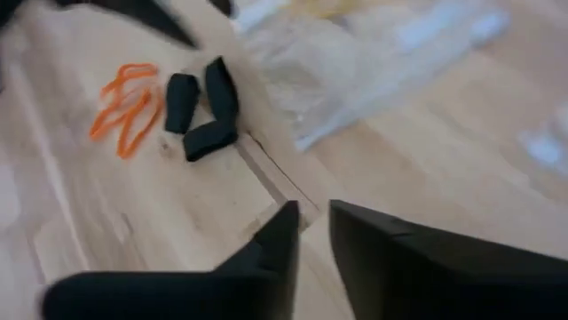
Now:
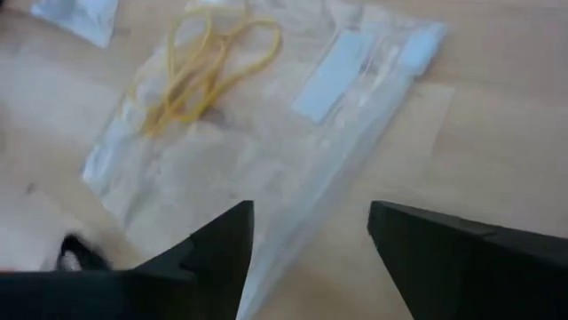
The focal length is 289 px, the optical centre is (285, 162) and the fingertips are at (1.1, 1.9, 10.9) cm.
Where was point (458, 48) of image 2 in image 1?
[513, 36]
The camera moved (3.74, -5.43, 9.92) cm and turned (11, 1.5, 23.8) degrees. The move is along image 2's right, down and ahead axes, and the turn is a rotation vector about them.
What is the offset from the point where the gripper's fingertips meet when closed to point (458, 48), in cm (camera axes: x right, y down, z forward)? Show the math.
Same point in image 1: (513, 36)
Lens distortion: small, but there's too little parallax to triangulate reliably
Depth by eye ≈ 11.6 cm
Right of the camera = (x - centre x) · depth / focal length = (458 - 285) · 11.6 / 289 = 6.9 cm
Down from the camera = (y - centre y) · depth / focal length = (48 - 162) · 11.6 / 289 = -4.6 cm
From the fingertips = (right, down, depth) - fingertips = (6.9, -4.6, 11.6) - (1.1, 1.9, 10.9) = (5.8, -6.5, 0.7) cm
Between the fingers? no
